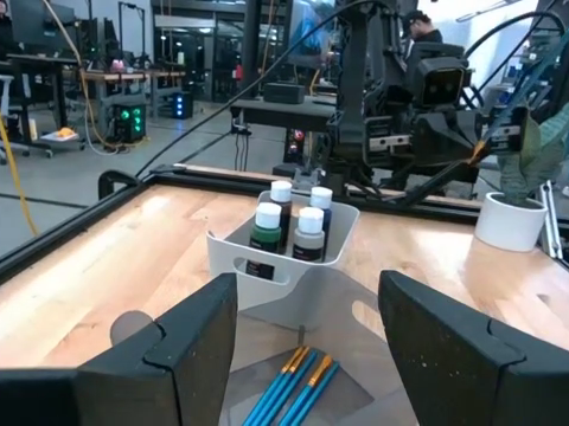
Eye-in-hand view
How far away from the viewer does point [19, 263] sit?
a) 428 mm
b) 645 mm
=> a
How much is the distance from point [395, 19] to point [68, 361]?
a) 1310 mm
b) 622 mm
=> b
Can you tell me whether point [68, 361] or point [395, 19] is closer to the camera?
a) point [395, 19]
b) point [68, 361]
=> b
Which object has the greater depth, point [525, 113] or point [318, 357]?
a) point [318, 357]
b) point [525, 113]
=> b
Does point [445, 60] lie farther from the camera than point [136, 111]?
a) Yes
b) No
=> b
